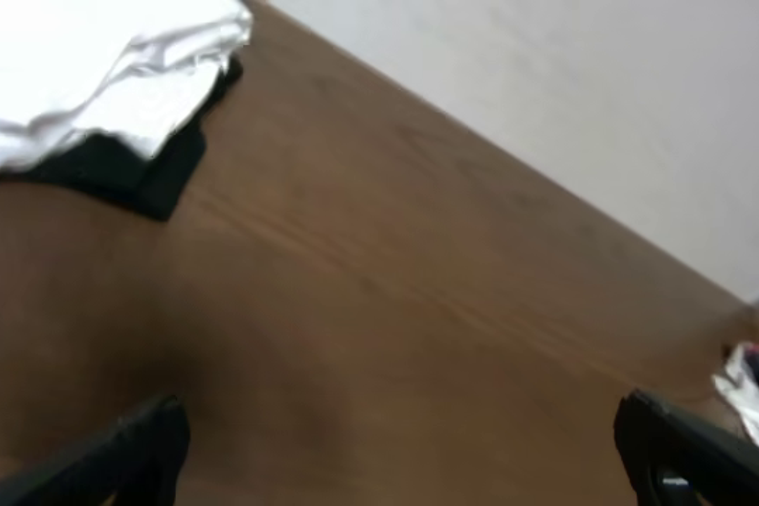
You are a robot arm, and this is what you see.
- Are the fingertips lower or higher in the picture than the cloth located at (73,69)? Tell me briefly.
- The fingertips are lower in the picture.
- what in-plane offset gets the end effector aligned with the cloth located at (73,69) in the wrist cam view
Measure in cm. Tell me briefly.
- Correction is 17.5 cm to the left and 5.5 cm up.
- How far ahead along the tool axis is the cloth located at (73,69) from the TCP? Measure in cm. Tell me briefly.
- 18.7 cm in the pointing direction.
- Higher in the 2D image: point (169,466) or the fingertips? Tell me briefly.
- The fingertips are higher in the 2D image.
